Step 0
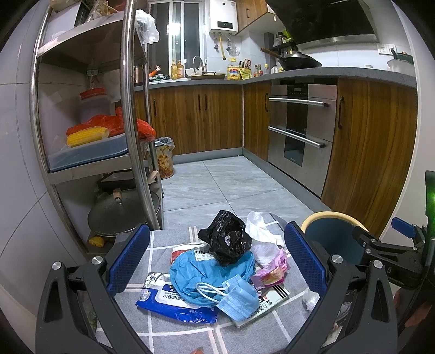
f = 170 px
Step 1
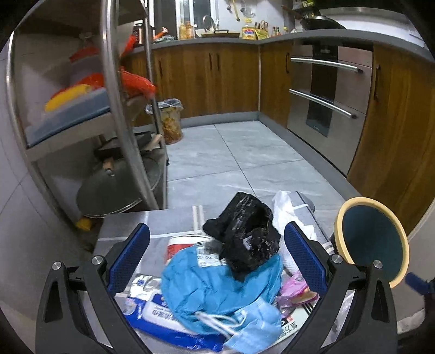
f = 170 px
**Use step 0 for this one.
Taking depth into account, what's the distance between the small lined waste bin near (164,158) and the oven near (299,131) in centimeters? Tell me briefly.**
About 98.2 cm apart.

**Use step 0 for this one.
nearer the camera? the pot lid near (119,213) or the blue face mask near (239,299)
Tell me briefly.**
The blue face mask sits closer.

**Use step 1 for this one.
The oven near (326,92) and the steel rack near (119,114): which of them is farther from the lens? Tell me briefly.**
The oven.

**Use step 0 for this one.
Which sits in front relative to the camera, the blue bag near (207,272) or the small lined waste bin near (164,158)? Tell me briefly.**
Closer: the blue bag

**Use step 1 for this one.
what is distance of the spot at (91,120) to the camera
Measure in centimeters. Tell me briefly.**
The depth is 24.7 cm.

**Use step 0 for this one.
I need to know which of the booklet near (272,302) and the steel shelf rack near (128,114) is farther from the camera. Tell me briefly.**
The steel shelf rack is farther.

